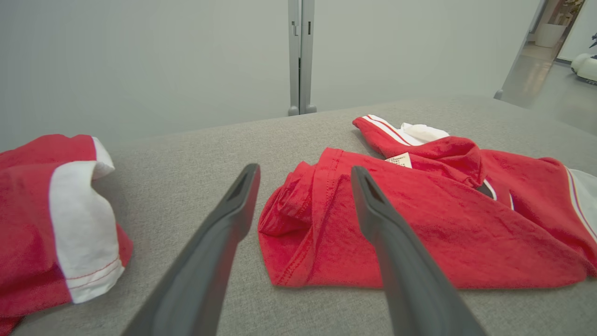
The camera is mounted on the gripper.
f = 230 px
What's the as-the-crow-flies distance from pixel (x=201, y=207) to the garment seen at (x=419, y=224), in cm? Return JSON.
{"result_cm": 20.6}
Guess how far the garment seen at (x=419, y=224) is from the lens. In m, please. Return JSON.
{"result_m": 0.181}
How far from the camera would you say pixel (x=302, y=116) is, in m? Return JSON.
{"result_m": 0.447}
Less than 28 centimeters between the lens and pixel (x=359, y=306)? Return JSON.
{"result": true}
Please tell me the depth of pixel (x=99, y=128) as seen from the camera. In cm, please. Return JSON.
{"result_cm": 63.3}
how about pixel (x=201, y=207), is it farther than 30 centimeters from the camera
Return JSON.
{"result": false}
